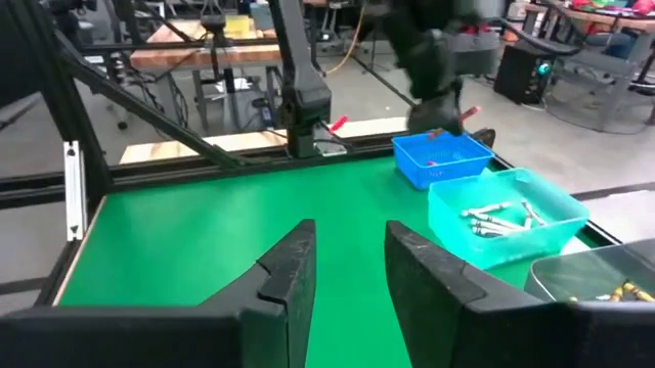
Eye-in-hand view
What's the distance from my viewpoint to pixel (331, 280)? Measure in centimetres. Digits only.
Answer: 42.3
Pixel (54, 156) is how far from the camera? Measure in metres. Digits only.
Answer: 2.197
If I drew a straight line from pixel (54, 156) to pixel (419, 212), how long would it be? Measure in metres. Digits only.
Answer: 2.573
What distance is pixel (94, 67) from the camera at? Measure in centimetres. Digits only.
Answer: 48.3
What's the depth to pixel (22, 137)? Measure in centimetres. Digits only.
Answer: 242.7
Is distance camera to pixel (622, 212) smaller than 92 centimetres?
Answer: nope
